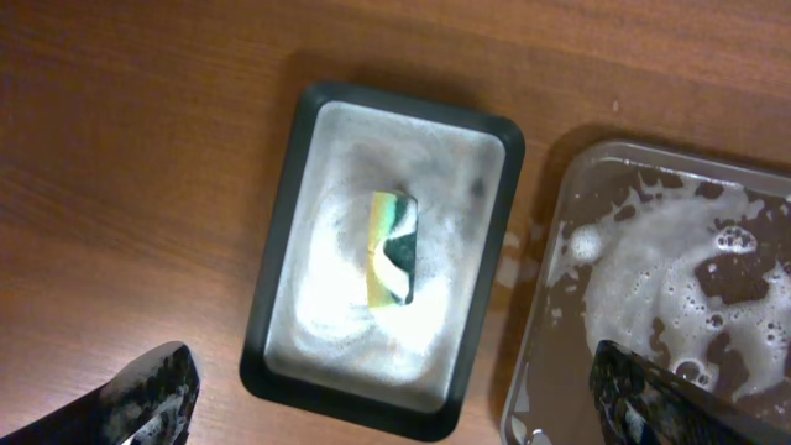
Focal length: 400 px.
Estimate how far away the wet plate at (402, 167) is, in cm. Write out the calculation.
Physical span ≈ 27.9 cm
Edges: (341, 417), (417, 100)
Span in the image = √((417 − 341)² + (417 − 100)²) = 326 px
Depth = focal length × physical span / span in the image = 400 × 27.9 / 326 = 34.2 cm
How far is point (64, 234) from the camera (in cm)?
38.3
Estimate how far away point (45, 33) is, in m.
0.382
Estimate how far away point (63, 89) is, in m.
0.382
